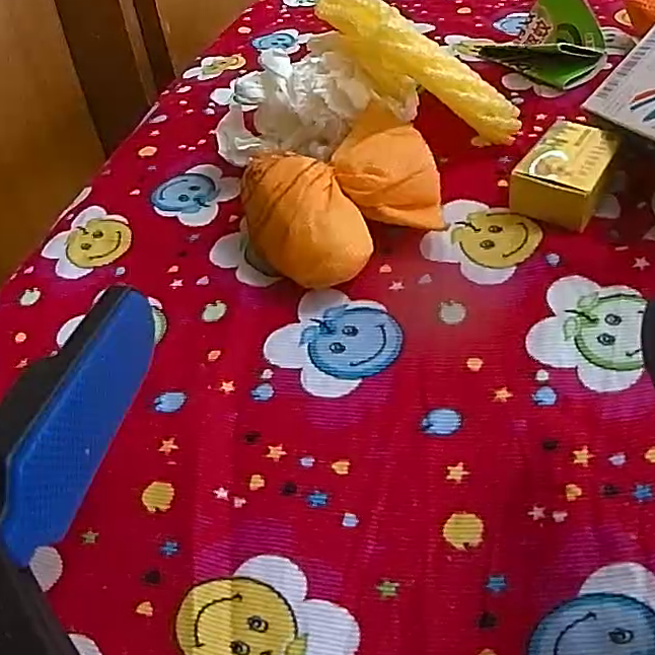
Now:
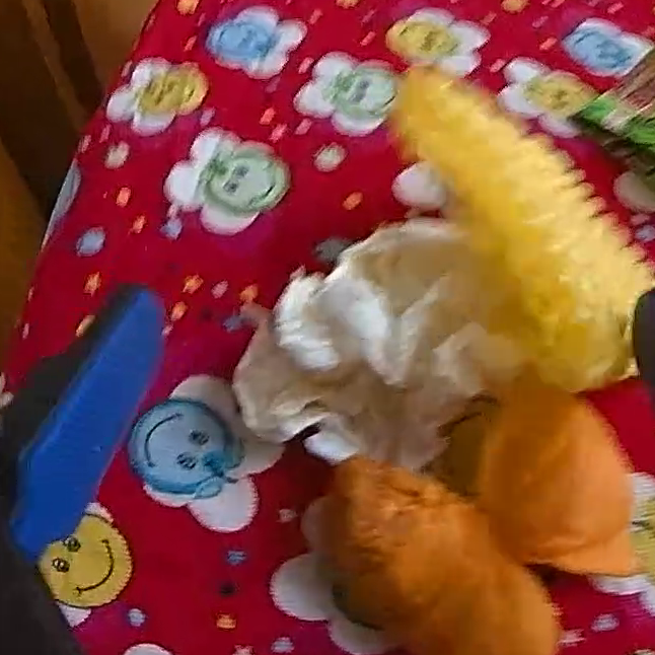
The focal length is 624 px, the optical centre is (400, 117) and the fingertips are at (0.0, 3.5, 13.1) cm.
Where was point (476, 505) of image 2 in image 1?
[326, 162]
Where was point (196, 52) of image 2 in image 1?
[243, 49]
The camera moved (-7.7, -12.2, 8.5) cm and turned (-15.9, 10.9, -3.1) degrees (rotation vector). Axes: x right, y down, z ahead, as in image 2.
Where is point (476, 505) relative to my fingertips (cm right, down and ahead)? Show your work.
Same point in image 1: (326, 162)
Lens distortion: too large to triangulate
Depth ≈ 10.8 cm
Right of the camera ≈ 1.5 cm
Down from the camera ≈ 7.9 cm
From the fingertips = (right, down, depth) − fingertips = (1.5, 7.9, 10.8) − (0.0, 3.5, 13.1) = (1.5, 4.4, -2.3) cm
Between the fingers? no
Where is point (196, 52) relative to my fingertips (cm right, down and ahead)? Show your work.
Same point in image 1: (243, 49)
Lens distortion: small
Corrected for the turn = (243, 49) rotated by (15.9, -10.9, 3.1) degrees = (99, -163)
Disparity in y = -163 − 52 = -215 px
Pixels from centre = -163 − 117 = -280 px
Depth = (focal length × move down − pixels from centre × move ahead) / disparity = (624 × (-12.2) − (-280) × 8.5) / (-215) = (-7612.8 − (-2380)) / (-215) = -5232.8 / (-215) = 24.3 cm
Right of the camera ≈ -8.3 cm
Down from the camera ≈ -2.7 cm
From the fingertips = (right, down, depth) − fingertips = (-8.3, -2.7, 24.3) − (0.0, 3.5, 13.1) = (-8.3, -6.2, 11.2) cm
Between the fingers? no
